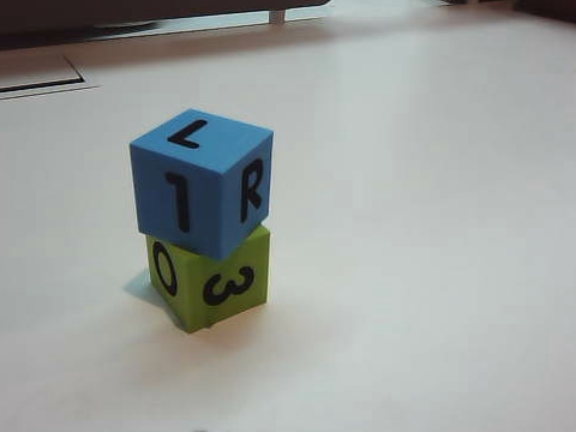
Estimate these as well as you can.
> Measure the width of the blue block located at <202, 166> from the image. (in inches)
Close to 2.8 inches.
